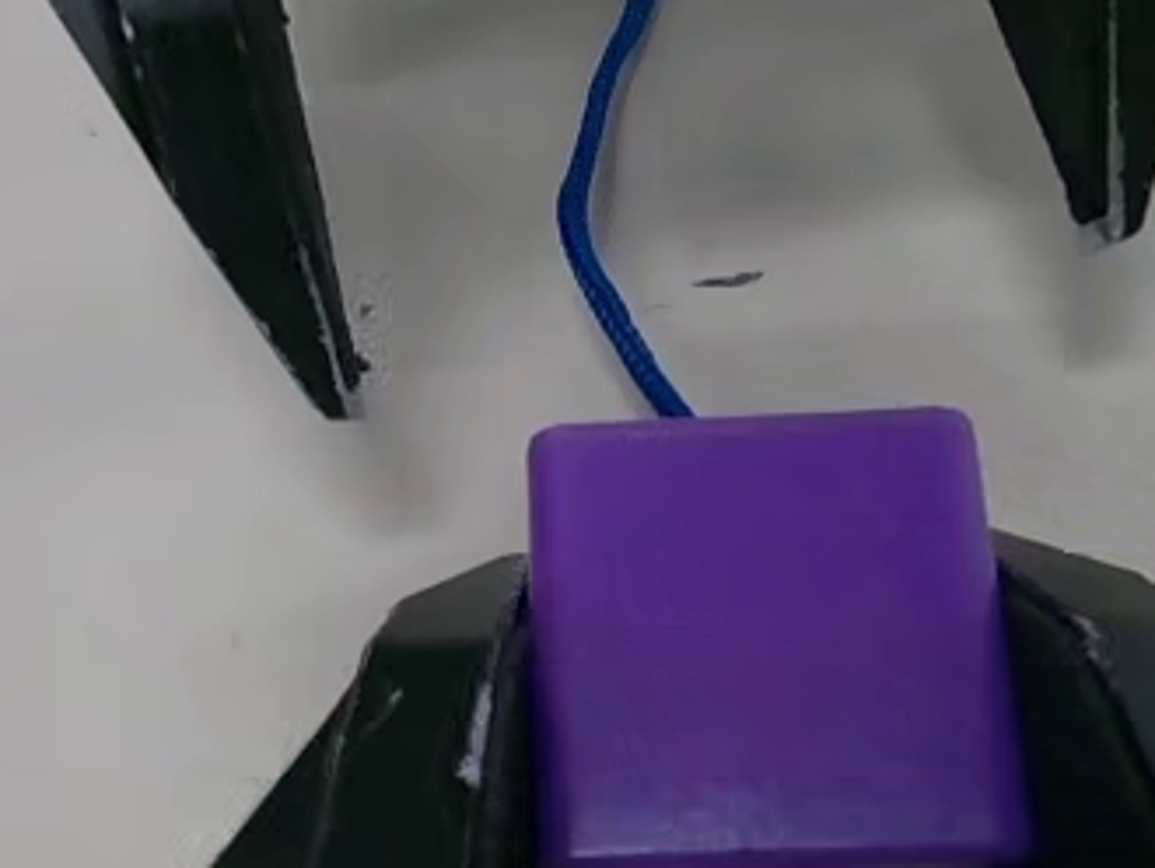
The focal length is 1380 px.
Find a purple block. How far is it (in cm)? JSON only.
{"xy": [771, 673], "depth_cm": 8.1}
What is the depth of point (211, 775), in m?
0.11
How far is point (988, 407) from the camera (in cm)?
11.8
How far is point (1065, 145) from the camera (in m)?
0.11
